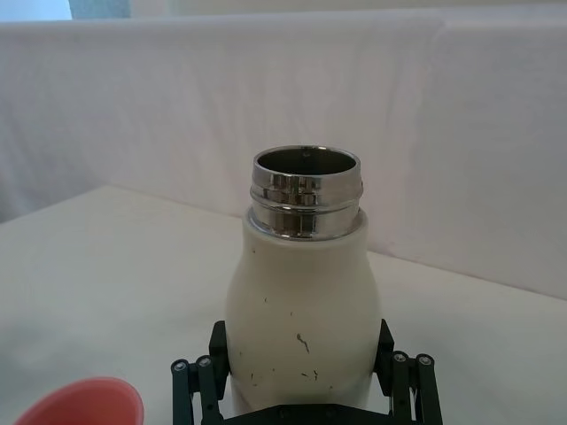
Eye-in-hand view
Pixel (533,250) sits 394 mm from the camera.
Of pixel (260,140) and pixel (127,313), nearest the camera position is pixel (127,313).
Measured point to point, pixel (335,34) and pixel (64,250) are 473 mm apart.
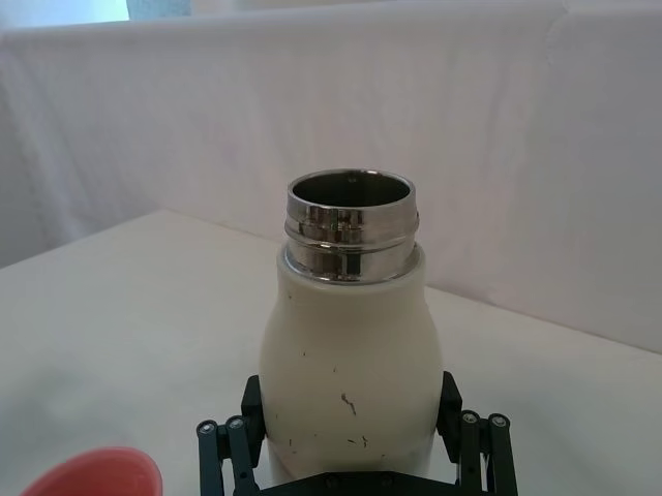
Pixel (343,312) sits 122 mm from the camera.
Of pixel (479,45) and pixel (247,298), nearest the camera position is pixel (479,45).
Measured point to point, pixel (247,298) and pixel (316,73) are 269 mm apart.
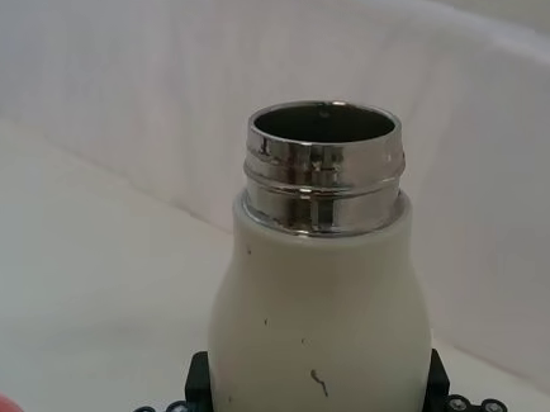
Pixel (172,126) sits 581 mm from the camera.
Of pixel (497,208) and pixel (164,190), nearest the camera position is pixel (497,208).
Measured point to point, pixel (164,190) and pixel (172,126) are 86 mm apart.
